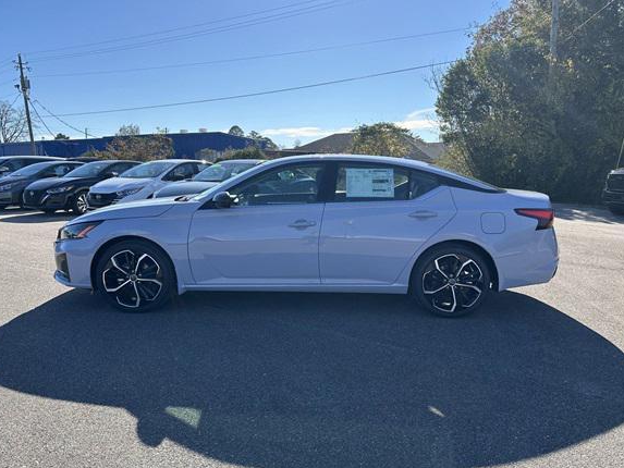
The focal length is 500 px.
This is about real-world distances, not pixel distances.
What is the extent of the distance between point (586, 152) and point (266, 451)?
1834 centimetres

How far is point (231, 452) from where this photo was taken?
267cm

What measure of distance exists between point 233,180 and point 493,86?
16.9 m

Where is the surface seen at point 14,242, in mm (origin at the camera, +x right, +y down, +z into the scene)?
(-5330, 147, 8748)

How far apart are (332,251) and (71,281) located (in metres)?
2.61

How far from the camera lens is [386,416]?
120 inches

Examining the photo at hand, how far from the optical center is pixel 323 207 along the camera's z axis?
4678 mm

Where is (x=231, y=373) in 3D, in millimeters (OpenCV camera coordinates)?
(-586, 1016, 3566)

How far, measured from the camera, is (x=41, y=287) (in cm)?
575

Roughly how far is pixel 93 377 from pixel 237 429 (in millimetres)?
1295

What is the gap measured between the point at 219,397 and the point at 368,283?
1975mm

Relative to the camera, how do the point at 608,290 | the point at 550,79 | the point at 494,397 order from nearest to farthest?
the point at 494,397
the point at 608,290
the point at 550,79

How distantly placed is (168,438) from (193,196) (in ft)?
9.36

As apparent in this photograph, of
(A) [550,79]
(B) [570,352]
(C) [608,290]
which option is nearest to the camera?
(B) [570,352]

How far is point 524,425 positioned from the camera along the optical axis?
296 centimetres

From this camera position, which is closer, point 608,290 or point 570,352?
point 570,352

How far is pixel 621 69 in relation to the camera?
18467 millimetres

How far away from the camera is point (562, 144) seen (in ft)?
58.0

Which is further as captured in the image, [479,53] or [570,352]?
[479,53]

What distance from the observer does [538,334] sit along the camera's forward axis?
438 centimetres

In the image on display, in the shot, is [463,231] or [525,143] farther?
[525,143]

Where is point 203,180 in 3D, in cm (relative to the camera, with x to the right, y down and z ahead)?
(-243, -120, 1102)

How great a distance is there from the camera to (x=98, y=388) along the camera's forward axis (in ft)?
11.0
